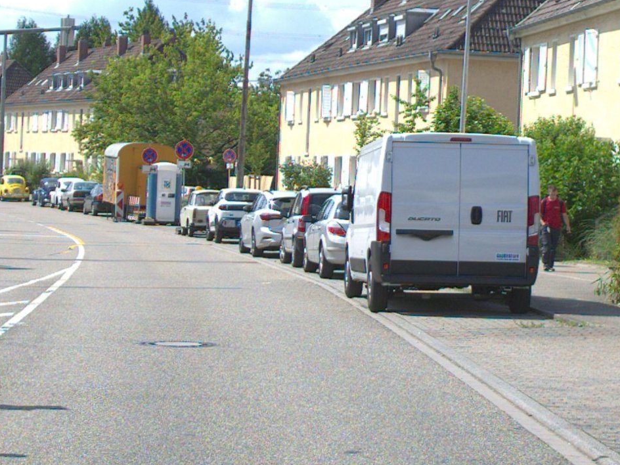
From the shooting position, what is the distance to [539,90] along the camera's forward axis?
251ft

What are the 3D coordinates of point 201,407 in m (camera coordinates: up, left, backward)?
(-1.21, 0.76, -15.62)

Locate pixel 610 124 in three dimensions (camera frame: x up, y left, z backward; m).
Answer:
(2.71, -7.59, -56.87)

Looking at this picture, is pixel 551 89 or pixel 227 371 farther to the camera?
pixel 551 89

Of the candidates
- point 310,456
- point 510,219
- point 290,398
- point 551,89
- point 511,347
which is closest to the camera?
point 310,456

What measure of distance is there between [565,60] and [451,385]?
4557cm

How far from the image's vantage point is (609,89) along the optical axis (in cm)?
5725

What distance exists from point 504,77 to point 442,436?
206 ft

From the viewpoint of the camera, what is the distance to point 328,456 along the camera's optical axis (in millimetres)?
12969

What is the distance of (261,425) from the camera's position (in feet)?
48.2

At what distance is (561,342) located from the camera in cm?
2291

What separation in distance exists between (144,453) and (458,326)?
1297 centimetres

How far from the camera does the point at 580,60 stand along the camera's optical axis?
61.0 metres

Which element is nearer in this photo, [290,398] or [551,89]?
[290,398]

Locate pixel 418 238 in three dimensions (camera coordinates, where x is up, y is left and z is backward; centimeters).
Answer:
(-7, -131, -2736)

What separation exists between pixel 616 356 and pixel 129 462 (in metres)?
9.59

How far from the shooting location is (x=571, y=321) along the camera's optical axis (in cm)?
2655

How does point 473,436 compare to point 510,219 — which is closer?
point 473,436

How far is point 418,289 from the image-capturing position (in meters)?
28.1

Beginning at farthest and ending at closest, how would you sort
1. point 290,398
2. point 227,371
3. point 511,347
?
1. point 511,347
2. point 227,371
3. point 290,398

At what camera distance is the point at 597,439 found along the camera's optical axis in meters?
14.2

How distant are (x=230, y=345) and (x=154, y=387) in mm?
4980

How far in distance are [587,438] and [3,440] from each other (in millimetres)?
3645
